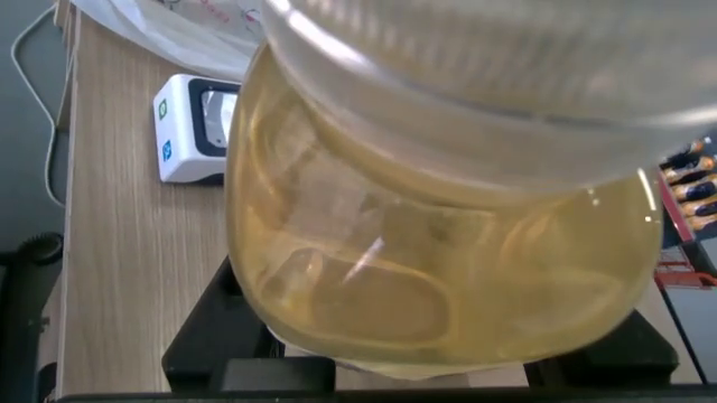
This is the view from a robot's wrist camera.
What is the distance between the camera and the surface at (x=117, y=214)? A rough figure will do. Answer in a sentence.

The camera depth at the surface at (x=117, y=214) is 32 cm.

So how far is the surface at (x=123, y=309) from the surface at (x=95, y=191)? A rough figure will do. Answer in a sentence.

The segment joining the surface at (x=123, y=309) and the surface at (x=95, y=191) has a length of 10 cm.

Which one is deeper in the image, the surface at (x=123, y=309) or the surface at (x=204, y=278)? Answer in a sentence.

In terms of distance to the camera, between the surface at (x=204, y=278) and the surface at (x=123, y=309) the larger belongs to the surface at (x=204, y=278).

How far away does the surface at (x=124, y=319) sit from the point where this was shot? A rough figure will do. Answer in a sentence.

Along the camera's viewing axis, the surface at (x=124, y=319) is 29 cm out.

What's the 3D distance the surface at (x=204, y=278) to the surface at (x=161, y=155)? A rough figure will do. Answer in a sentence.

A string stretched from the surface at (x=204, y=278) to the surface at (x=161, y=155) would measure 12 cm.

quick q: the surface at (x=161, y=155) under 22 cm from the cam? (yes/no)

no

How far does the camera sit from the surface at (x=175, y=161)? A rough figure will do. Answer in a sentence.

In this image, the depth of the surface at (x=175, y=161) is roughly 33 cm.

